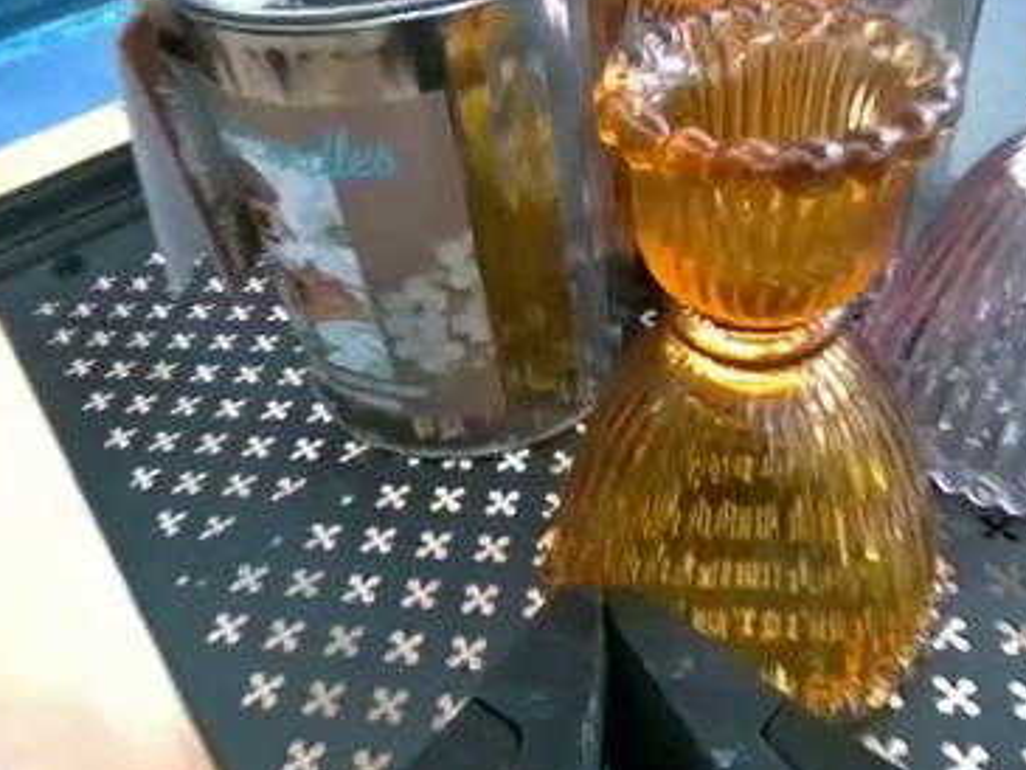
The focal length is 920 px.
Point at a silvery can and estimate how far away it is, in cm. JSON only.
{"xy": [392, 66], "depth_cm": 12.7}
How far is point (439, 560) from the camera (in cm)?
16.9
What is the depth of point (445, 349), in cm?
16.4
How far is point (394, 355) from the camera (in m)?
0.17
